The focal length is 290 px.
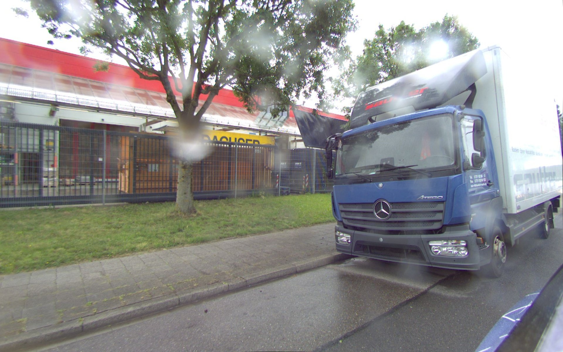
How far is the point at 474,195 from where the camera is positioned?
3906mm

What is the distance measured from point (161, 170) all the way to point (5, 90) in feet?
35.7

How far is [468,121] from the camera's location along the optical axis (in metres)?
4.95

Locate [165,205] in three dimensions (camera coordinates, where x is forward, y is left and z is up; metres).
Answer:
(9.90, 3.82, -1.08)

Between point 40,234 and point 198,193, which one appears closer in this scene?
point 40,234

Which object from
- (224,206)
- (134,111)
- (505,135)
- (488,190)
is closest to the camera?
(488,190)

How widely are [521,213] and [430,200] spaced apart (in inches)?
113

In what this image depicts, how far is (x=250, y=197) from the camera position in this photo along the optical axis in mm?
12911

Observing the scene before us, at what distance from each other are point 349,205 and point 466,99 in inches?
106

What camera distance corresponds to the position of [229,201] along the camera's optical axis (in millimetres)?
11729

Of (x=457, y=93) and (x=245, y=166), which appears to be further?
(x=245, y=166)

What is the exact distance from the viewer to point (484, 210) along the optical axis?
396 cm

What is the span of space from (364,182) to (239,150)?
9.54 metres

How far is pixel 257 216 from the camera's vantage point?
8952 millimetres

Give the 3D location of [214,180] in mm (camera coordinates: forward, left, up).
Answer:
(12767, 2771, -351)

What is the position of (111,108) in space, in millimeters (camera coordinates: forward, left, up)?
(18609, 10646, 3961)

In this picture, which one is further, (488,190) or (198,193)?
(198,193)

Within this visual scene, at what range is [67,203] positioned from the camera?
9.10 meters

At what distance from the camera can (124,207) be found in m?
9.39

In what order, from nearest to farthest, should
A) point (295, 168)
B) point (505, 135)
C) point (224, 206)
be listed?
point (505, 135) < point (224, 206) < point (295, 168)

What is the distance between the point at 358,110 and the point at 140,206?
7.64 m

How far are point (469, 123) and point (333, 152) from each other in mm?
2312

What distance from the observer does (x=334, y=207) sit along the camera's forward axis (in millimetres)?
5378
